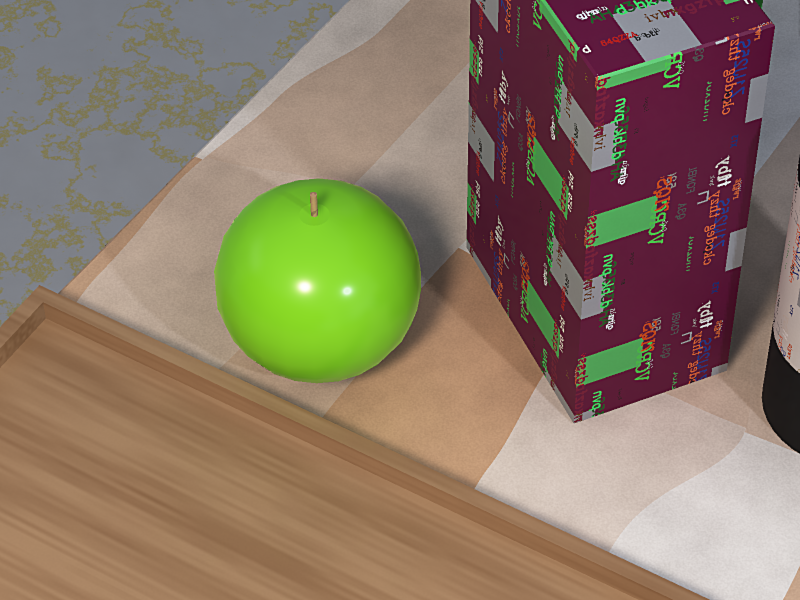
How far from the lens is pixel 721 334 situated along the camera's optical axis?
87.2 centimetres

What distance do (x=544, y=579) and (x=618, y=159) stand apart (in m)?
0.149

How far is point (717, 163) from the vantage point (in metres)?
0.801

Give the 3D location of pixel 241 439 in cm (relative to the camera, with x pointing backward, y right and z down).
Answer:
(-86.8, -5.6, 5.0)

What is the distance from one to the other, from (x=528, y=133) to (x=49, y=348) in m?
0.202

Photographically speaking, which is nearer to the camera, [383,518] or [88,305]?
[383,518]

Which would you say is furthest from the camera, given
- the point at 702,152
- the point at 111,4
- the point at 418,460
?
the point at 111,4

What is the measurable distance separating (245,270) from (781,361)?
0.189 meters

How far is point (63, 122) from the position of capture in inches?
84.43

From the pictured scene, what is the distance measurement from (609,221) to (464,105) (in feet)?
0.647

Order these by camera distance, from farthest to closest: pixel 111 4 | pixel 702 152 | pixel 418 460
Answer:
1. pixel 111 4
2. pixel 418 460
3. pixel 702 152

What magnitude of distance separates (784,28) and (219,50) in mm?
1239

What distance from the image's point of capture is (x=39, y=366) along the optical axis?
89.1cm

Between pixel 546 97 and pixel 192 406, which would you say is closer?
pixel 546 97

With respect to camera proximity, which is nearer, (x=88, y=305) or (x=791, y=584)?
(x=791, y=584)

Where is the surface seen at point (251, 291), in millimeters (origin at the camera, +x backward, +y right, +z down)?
(-847, -52, -3)

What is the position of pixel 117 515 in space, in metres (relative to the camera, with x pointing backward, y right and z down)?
(-0.846, -0.098, 0.075)

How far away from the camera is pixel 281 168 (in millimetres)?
962

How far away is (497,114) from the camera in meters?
0.848

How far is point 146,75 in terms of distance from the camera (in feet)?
7.164

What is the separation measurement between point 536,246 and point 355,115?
15.5cm

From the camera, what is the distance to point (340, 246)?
0.843m

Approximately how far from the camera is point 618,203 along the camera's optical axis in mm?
795
